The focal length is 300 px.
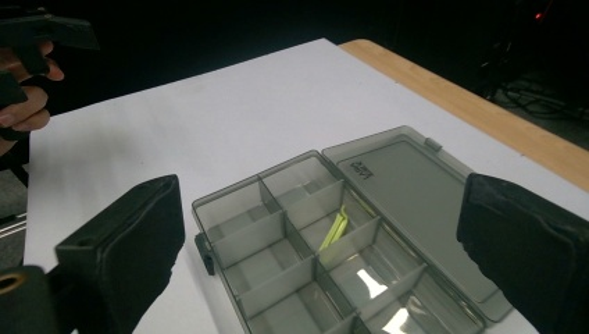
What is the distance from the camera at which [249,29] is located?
821mm

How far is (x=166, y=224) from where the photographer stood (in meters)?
0.08

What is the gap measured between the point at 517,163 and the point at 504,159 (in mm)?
13

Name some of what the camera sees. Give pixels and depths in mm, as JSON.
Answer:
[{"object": "yellow-green strip", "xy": [336, 227], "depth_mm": 280}]

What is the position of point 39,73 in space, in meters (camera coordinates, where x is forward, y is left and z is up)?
(0.297, 0.252, 0.093)

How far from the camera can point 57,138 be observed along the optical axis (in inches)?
15.73

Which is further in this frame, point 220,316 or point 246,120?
point 246,120

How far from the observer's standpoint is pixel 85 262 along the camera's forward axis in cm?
5.5

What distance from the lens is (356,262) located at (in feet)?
0.85

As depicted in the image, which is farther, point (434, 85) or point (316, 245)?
point (434, 85)

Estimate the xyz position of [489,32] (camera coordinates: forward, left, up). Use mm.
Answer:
(1315, -859, 588)

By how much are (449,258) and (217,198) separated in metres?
0.21

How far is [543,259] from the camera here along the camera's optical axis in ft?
0.20

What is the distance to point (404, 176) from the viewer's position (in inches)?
12.61

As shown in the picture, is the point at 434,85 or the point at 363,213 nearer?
the point at 363,213

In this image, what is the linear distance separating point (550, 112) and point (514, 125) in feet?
5.09

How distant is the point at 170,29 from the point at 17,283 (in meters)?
0.77

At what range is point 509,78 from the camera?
5.556ft
